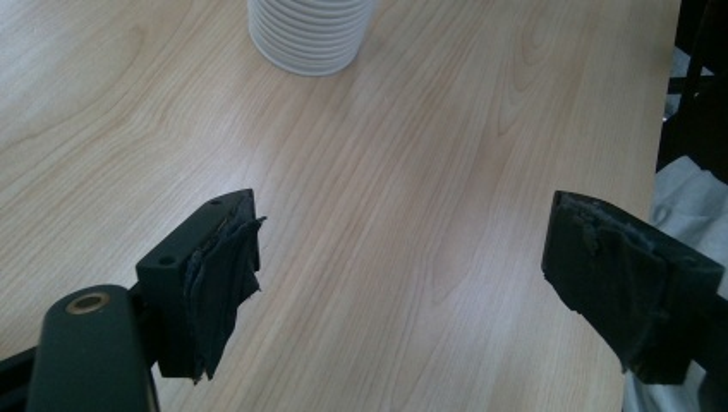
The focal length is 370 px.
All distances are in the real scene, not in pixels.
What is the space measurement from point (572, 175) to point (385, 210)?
5.69 inches

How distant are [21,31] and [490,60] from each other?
0.287 meters

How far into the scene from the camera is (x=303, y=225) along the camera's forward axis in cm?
20.0

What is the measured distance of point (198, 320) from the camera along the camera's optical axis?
67 millimetres

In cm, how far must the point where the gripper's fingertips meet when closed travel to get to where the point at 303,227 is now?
9.6

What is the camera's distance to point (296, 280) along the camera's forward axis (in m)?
0.190

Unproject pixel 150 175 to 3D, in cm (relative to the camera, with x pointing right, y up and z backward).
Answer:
(-10.9, 1.5, -18.8)

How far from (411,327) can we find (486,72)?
0.624ft

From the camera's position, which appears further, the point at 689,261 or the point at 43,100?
the point at 43,100

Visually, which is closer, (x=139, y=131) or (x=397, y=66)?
(x=139, y=131)

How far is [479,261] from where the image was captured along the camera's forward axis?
0.723ft

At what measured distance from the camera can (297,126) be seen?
0.719 feet

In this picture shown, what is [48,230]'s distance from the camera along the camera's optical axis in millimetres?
169

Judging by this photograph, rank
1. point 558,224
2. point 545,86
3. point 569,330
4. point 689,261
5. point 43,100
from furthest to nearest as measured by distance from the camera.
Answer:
point 545,86
point 569,330
point 43,100
point 558,224
point 689,261

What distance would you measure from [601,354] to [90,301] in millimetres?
257

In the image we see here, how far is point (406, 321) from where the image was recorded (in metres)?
0.197

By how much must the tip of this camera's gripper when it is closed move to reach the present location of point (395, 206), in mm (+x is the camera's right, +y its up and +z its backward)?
(9, 7, -105)

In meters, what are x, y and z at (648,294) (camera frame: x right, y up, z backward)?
(0.049, -0.015, -0.064)

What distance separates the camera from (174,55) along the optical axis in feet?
0.701

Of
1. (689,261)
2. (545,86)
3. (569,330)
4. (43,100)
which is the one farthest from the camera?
(545,86)

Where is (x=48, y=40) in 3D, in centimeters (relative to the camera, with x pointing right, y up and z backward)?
(-16.8, 8.9, -19.8)

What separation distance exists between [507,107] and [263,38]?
0.563 feet

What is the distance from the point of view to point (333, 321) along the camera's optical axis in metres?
0.188

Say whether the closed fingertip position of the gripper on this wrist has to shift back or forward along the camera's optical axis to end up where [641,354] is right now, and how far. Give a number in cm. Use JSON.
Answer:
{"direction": "back", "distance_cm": 4.9}

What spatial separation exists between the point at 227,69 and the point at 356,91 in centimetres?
7.8

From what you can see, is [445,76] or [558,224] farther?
[445,76]

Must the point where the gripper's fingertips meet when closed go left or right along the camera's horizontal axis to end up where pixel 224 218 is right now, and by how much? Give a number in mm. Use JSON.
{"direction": "left", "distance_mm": 38}
